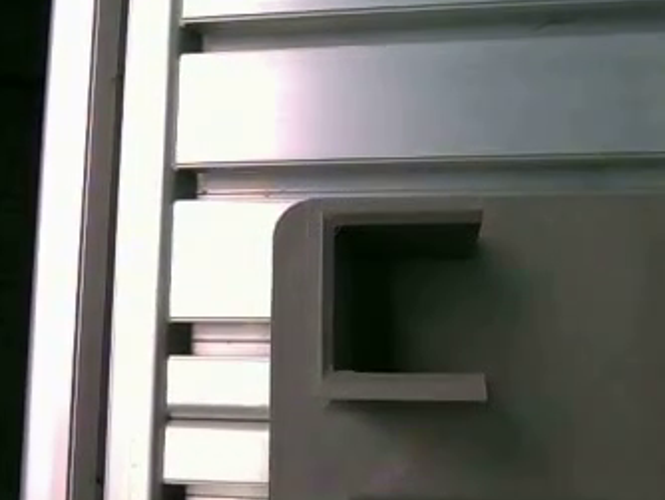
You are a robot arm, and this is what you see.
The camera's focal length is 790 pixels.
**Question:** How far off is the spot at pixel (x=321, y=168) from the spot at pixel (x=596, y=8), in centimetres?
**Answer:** 8 cm

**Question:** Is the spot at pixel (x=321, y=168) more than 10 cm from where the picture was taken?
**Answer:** yes

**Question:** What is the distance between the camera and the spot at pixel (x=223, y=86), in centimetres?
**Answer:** 20 cm

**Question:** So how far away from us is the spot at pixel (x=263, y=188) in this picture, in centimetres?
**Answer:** 19 cm

